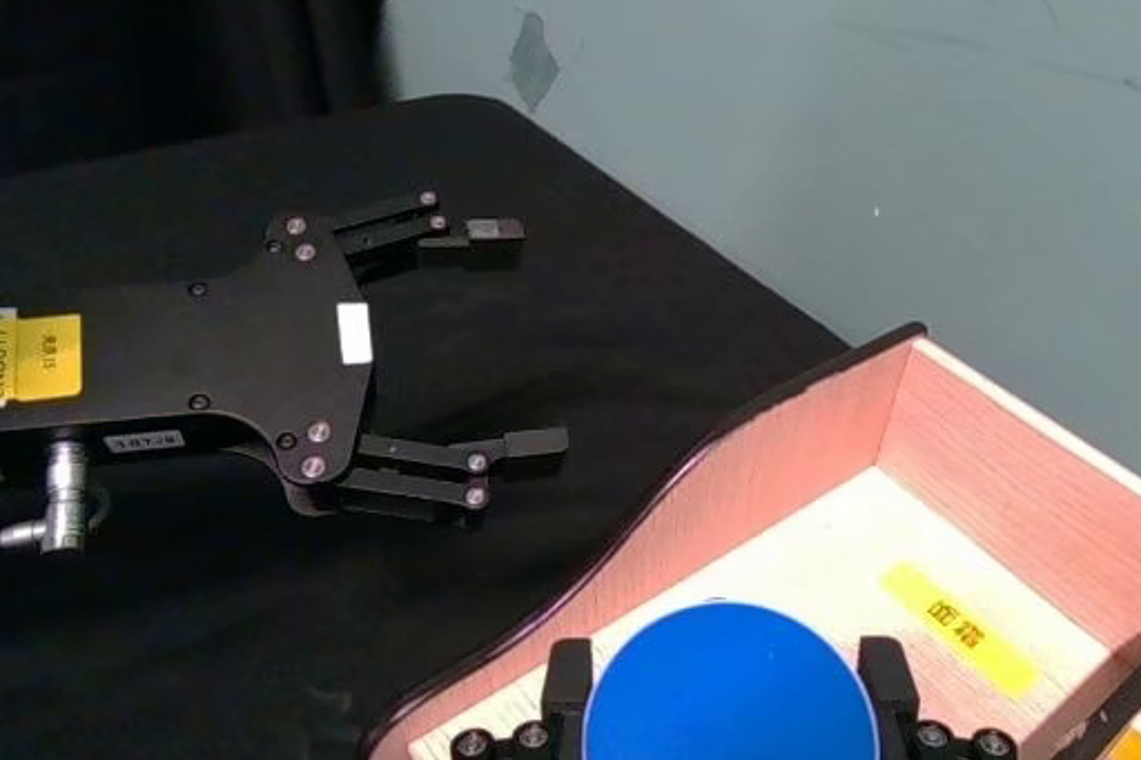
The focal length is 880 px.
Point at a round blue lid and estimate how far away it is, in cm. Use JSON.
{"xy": [729, 736], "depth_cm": 13.6}
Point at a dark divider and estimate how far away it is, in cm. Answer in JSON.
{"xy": [1126, 696], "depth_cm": 18.1}
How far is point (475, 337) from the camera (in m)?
0.474
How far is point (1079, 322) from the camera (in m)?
0.384
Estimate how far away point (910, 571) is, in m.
0.265
